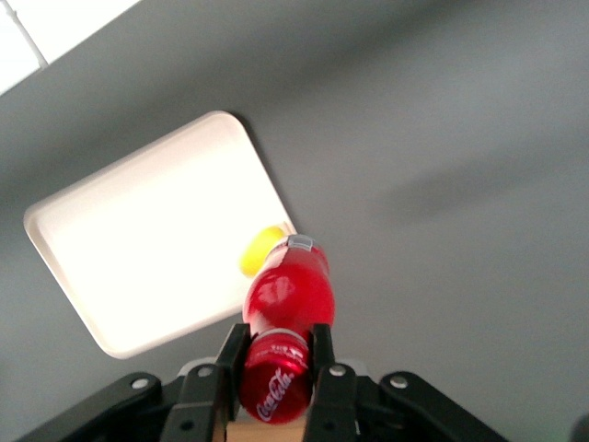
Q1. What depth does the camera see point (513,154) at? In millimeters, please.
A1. 438 mm

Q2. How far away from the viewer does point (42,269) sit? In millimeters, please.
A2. 527 mm

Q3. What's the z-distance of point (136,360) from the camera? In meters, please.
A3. 0.551 m

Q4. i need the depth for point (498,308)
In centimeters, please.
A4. 48.5 cm

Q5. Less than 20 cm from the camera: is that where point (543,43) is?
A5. Nope

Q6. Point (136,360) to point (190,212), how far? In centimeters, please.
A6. 26.2 cm

